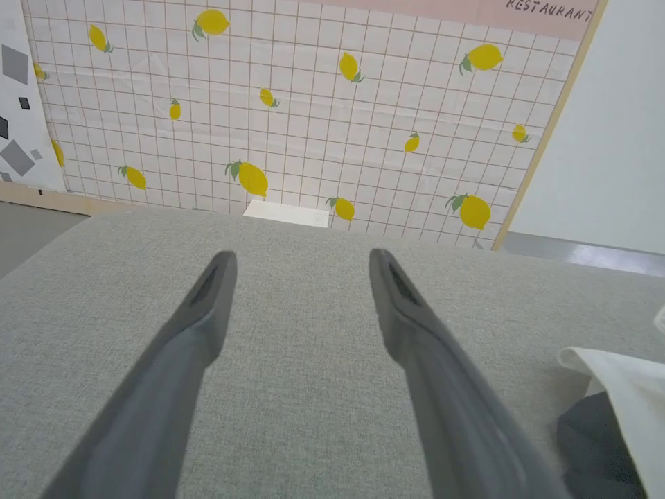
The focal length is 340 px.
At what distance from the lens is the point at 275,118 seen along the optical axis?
0.817 m

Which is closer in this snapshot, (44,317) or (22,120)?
(44,317)

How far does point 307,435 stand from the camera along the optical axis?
8.03 inches

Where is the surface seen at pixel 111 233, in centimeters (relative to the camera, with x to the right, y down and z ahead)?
(-24.8, -1.7, 35.4)

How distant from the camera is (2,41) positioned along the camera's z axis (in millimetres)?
700

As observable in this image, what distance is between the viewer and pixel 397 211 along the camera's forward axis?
0.949m

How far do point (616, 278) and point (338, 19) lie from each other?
674mm

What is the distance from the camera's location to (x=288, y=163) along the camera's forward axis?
2.891 ft

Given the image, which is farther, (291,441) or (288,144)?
(288,144)

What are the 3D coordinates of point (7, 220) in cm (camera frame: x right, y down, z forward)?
(-100.5, -8.7, 91.4)

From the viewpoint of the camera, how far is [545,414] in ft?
0.797

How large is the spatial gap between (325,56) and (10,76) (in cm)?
81.7

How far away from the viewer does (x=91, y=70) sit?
0.749 metres

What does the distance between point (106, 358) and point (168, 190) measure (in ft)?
2.679

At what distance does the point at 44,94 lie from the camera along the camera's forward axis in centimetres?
77.5

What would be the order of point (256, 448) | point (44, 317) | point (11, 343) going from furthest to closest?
1. point (44, 317)
2. point (11, 343)
3. point (256, 448)

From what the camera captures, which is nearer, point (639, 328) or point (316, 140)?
point (639, 328)

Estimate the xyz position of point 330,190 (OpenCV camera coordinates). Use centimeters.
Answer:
(-0.8, -15.9, 92.1)

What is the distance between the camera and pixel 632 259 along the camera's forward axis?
1.221 m

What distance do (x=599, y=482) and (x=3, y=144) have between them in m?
1.354

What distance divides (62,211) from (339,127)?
0.905 metres

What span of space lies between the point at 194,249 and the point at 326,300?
0.501 ft

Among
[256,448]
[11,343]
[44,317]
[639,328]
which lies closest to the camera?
[256,448]
